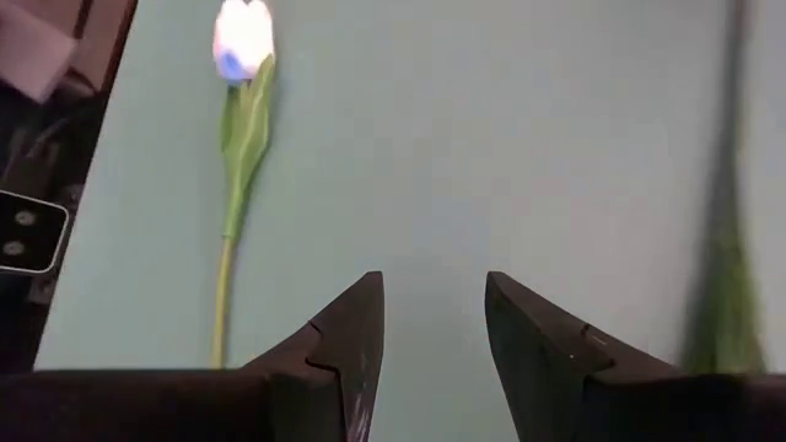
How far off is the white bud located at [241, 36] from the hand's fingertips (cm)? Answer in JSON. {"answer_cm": 20}
